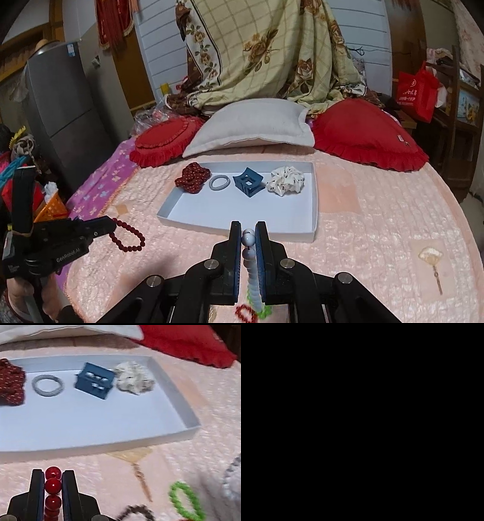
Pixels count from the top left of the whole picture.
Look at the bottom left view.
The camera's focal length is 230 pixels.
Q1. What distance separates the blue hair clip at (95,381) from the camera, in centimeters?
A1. roughly 39.0 centimeters

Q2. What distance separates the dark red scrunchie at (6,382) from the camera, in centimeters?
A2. roughly 31.9 centimeters

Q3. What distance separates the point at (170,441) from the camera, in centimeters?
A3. roughly 37.0 centimeters

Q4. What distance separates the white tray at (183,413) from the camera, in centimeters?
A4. roughly 41.7 centimeters

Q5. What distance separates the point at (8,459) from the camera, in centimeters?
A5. roughly 26.5 centimeters

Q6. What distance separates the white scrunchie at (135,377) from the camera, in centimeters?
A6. roughly 42.0 centimeters

